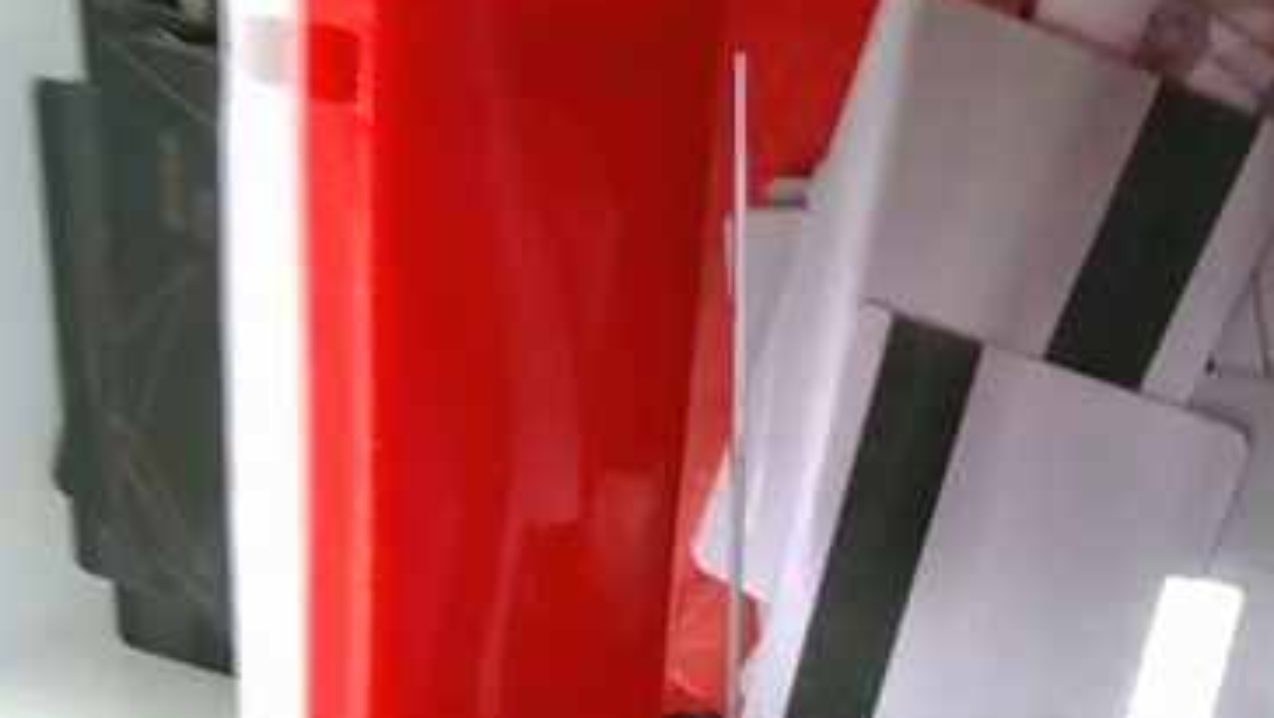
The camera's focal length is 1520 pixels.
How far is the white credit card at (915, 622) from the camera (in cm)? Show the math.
Actual size: about 4.9 cm
Edge pixels: (785, 579), (1127, 693)
Apparent size = sqrt((1127 - 785)^2 + (693 - 579)^2) = 360 px
Distance = focal length * actual size / apparent size = 1520 * 4.9 / 360 = 20.7 cm
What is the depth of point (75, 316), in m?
0.249
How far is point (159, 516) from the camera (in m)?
0.255
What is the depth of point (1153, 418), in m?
0.187
